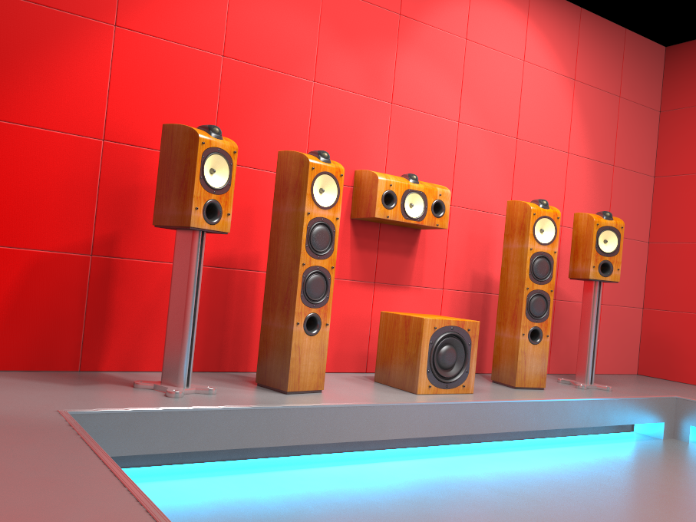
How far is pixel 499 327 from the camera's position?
12.6 ft

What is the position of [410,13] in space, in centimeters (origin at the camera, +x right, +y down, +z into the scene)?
(35, -139, 384)

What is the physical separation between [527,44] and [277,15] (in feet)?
5.88

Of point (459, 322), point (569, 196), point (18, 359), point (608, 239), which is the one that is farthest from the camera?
point (569, 196)

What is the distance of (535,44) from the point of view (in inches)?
173

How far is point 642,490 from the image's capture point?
2.80m

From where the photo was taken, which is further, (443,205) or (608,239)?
(608,239)

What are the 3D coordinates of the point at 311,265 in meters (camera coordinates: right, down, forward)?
(-0.15, 0.02, 2.89)

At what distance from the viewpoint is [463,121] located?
13.4 ft

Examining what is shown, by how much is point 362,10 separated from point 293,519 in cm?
267

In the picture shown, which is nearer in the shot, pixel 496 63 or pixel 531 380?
pixel 531 380

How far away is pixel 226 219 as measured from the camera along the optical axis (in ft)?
8.91

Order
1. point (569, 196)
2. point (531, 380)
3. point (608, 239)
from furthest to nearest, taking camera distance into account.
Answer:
point (569, 196), point (608, 239), point (531, 380)

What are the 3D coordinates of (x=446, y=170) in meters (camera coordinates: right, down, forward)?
(0.58, -0.54, 4.02)

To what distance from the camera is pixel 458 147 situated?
4.06 m

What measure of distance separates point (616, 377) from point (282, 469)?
120 inches

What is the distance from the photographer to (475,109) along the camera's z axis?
4.13 metres

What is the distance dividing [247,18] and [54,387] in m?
1.91

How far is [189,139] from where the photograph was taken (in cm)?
262

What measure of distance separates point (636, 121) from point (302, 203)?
128 inches

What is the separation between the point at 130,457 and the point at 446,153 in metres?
2.47

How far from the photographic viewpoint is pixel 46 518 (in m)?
1.28

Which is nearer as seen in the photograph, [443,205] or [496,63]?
[443,205]
